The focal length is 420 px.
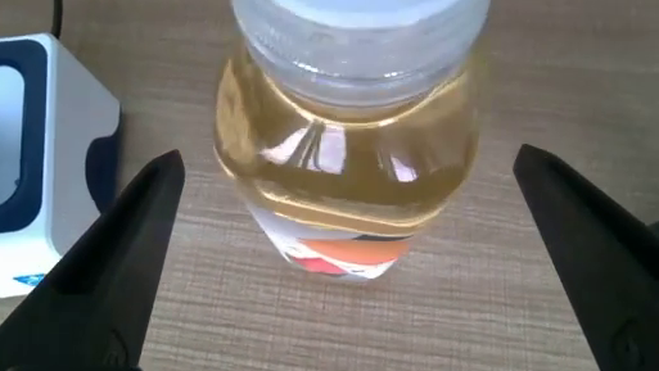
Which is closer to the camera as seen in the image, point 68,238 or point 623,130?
point 68,238

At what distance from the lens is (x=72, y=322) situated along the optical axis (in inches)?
2.60

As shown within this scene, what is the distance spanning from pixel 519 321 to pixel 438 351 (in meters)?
0.044

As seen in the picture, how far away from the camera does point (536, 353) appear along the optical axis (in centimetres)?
20.5

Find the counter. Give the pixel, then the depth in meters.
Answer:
[624,69], 0.264 meters

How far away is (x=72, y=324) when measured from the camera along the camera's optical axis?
0.216ft

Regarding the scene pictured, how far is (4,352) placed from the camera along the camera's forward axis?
62 millimetres

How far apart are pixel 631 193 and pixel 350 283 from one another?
0.537 feet

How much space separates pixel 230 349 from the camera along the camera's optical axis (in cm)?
20.4

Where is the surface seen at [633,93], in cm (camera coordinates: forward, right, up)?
(25.9, 18.6, 5.7)

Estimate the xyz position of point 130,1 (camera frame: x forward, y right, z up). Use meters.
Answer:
(0.286, -0.140, 0.129)

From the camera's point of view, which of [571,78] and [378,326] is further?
[571,78]

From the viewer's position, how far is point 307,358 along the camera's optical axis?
0.667 feet

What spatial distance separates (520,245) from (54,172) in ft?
0.749

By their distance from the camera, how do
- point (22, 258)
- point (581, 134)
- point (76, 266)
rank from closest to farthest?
1. point (76, 266)
2. point (22, 258)
3. point (581, 134)

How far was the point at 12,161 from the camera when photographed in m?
0.179

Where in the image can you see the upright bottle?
[342,204]

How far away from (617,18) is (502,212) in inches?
6.49

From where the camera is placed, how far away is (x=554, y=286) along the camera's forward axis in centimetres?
21.6
